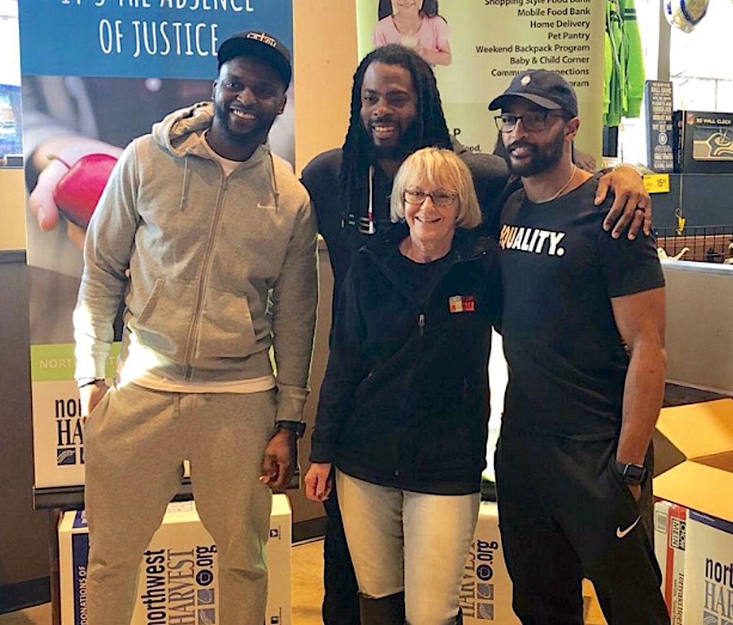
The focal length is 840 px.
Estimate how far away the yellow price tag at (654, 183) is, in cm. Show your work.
Endpoints: (643, 182), (670, 182)
True span ≈ 14.7 cm
Apparent span = 670 − 643 = 27 px
Distance from the camera = focal length × true span ÷ apparent span = 840 × 14.7 ÷ 27 = 457.3 cm
